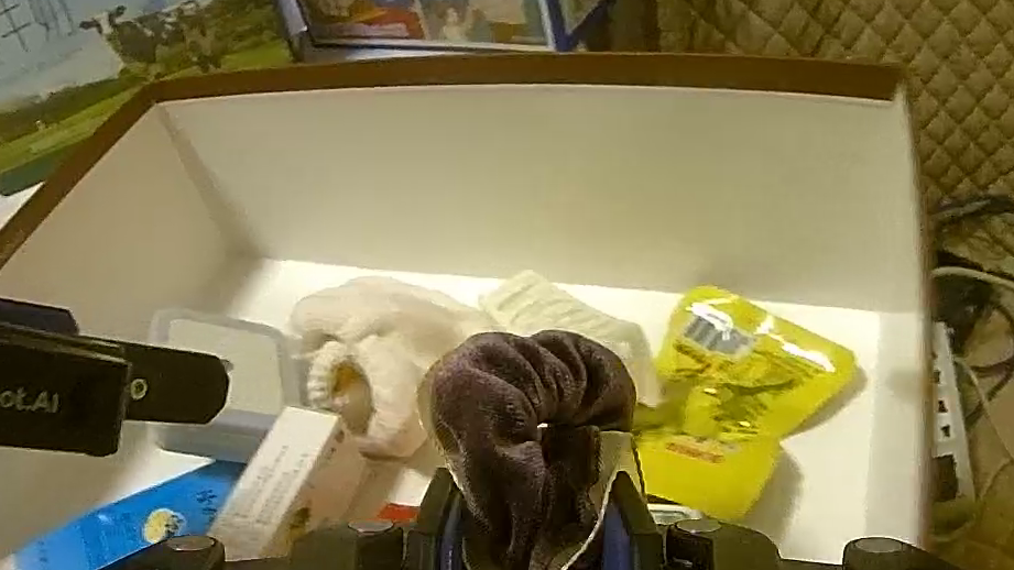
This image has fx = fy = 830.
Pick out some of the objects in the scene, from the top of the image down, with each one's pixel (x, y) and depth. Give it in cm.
white scrunchie: [368, 344]; 29.5 cm
yellow snack packet: [744, 370]; 30.6 cm
clear plastic container: [264, 381]; 33.2 cm
small white carton: [306, 473]; 28.0 cm
yellow snack packet: [719, 480]; 25.8 cm

